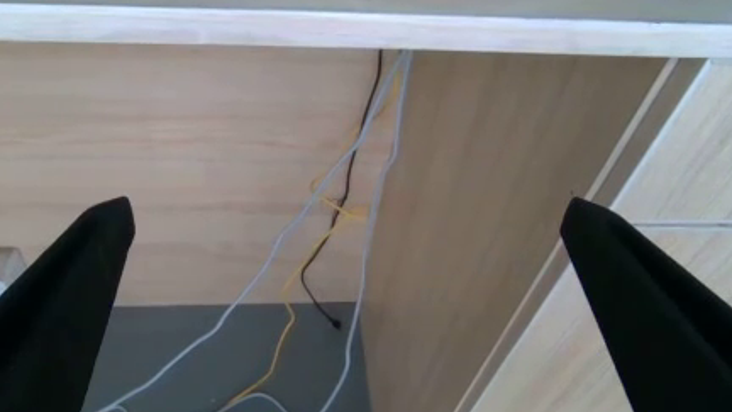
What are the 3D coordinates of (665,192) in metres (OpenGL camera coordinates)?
(0.186, 0.008, -0.376)

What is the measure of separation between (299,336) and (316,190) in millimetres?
366

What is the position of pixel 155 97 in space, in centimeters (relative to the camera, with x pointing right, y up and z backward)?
(-32.3, 16.7, -86.6)

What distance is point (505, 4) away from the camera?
28.3 centimetres

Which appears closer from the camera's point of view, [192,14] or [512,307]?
[192,14]

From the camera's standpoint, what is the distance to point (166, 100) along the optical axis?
0.871 meters

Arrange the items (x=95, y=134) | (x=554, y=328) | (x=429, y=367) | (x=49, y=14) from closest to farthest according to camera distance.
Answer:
1. (x=49, y=14)
2. (x=554, y=328)
3. (x=429, y=367)
4. (x=95, y=134)

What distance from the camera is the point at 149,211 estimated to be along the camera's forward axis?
3.379 ft

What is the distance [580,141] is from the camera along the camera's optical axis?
0.428m

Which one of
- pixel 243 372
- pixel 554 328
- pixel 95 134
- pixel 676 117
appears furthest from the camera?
pixel 243 372

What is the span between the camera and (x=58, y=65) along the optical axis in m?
0.808

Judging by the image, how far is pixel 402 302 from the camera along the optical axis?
90.4 cm

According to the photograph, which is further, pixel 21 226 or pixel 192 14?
pixel 21 226

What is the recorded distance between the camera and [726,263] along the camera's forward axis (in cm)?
44.7

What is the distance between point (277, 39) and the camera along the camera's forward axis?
0.257 m

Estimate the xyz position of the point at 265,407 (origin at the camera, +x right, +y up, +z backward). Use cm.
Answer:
(-19.9, -40.5, -111.2)

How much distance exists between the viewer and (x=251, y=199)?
3.399 ft

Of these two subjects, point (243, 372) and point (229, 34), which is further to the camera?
point (243, 372)

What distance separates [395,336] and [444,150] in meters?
0.371

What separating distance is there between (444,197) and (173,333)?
0.750 m

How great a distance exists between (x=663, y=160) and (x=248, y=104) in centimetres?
66.0

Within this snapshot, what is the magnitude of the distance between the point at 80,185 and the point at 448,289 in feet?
2.197

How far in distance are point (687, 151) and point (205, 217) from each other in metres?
0.861
